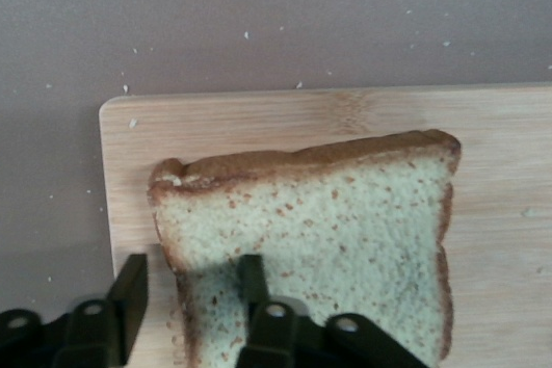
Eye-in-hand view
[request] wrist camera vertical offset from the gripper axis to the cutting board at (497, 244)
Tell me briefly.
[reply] Should be 0.008 metres up.
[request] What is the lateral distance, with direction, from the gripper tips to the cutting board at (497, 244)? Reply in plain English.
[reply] 0.134 metres to the right to line up with the cutting board at (497, 244).
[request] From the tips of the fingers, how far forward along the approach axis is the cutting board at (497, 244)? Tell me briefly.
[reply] That'd be 0.014 metres.
